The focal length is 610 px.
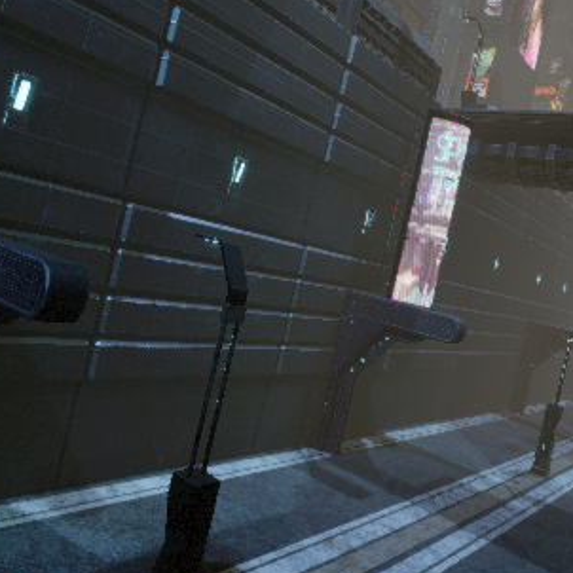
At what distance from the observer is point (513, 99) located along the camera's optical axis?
53.8 meters

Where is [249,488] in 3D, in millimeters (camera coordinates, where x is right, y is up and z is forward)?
(-894, -4720, 14875)

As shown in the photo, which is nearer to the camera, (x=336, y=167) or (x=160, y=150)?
(x=160, y=150)

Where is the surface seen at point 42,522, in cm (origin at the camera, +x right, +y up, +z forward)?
(-436, -416, 1117)

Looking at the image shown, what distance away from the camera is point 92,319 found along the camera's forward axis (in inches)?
468

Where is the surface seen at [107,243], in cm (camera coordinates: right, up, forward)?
(-358, 89, 1199)

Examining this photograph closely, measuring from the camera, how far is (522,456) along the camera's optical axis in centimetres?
2423

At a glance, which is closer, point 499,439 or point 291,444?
point 291,444

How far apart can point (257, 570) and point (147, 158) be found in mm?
8087

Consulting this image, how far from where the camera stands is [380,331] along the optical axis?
18.0m

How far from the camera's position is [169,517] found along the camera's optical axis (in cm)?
824

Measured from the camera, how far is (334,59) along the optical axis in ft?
53.0

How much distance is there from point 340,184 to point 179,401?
25.1 feet

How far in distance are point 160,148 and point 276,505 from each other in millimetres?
8381

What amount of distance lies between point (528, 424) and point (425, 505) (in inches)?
655

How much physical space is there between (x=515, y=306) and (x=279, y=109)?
815 inches

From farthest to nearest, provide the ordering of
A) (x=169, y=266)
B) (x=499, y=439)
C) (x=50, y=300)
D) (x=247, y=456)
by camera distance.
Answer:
(x=499, y=439)
(x=247, y=456)
(x=169, y=266)
(x=50, y=300)

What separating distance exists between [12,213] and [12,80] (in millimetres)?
2221

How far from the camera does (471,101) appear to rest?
28.8 meters

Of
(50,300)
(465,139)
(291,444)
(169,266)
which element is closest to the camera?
(50,300)

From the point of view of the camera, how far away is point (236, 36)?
522 inches

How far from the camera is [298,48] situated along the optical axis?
48.1 feet
